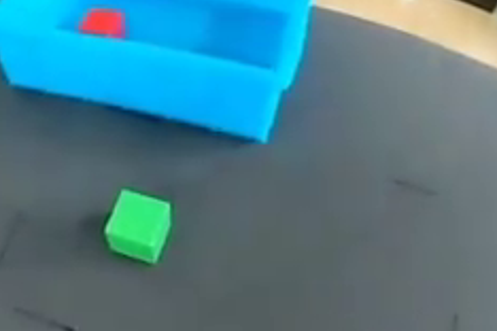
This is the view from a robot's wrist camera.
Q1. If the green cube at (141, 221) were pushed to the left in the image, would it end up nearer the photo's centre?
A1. No

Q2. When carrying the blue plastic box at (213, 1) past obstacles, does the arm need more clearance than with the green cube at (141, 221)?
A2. Yes

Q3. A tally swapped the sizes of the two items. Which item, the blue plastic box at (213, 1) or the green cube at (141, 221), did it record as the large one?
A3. The green cube

